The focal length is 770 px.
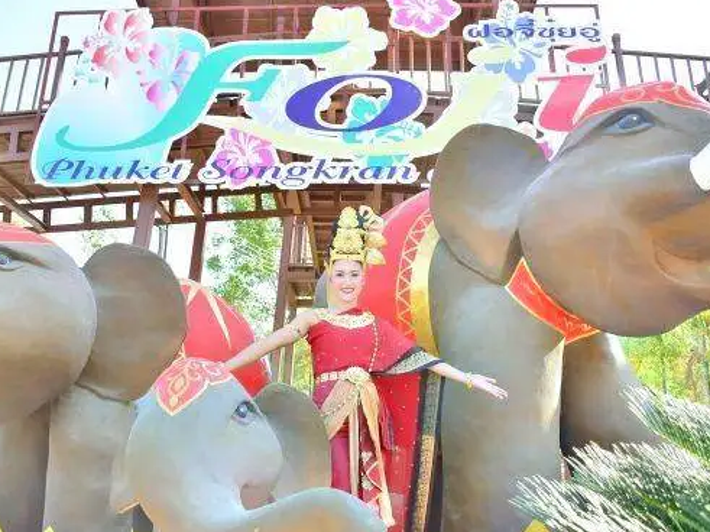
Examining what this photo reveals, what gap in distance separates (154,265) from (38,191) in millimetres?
6175

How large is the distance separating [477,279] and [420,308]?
237 millimetres

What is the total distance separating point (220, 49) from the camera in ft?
21.6

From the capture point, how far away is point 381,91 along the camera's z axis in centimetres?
644

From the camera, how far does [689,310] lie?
2.13m

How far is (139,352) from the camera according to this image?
2.30 metres

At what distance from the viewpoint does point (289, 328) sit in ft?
7.59

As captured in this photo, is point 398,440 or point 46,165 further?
point 46,165

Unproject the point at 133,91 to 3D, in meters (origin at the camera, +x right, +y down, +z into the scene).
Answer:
(-1.86, -1.47, 6.41)

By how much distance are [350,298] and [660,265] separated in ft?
2.88

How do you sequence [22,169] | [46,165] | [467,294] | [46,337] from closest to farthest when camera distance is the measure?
[46,337], [467,294], [46,165], [22,169]

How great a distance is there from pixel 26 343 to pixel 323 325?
835mm

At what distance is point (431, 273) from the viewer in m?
2.63

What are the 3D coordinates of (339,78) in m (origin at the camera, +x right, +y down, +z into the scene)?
(-0.13, -1.56, 6.39)

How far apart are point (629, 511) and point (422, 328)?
1108 millimetres

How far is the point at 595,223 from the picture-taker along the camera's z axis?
2.15 metres

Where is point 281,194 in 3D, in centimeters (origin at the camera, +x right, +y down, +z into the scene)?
(-75, -73, 780)

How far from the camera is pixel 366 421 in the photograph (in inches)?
88.2

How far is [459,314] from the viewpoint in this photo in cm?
249

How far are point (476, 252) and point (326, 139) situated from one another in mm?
3977

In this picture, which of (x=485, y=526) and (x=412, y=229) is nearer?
(x=485, y=526)

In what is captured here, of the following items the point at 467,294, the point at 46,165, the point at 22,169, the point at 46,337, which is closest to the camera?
the point at 46,337

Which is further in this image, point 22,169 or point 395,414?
point 22,169
